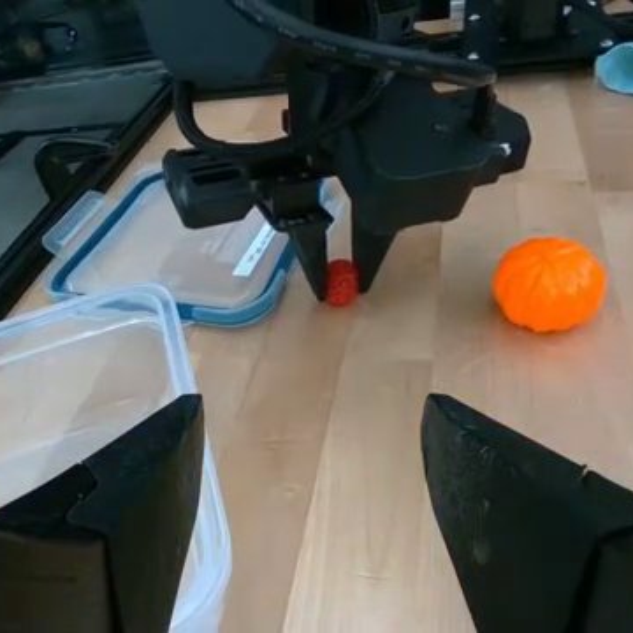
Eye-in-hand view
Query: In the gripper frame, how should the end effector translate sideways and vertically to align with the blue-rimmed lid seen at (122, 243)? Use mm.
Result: Left: 119 mm / down: 35 mm
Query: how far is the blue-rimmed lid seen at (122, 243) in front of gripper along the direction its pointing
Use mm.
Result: 323 mm
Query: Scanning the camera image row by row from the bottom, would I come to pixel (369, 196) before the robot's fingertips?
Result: No
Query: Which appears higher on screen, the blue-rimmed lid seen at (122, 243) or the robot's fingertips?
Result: The blue-rimmed lid seen at (122, 243)
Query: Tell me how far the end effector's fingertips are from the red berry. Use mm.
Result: 232 mm
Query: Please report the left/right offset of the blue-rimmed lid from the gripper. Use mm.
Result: Left: 119 mm
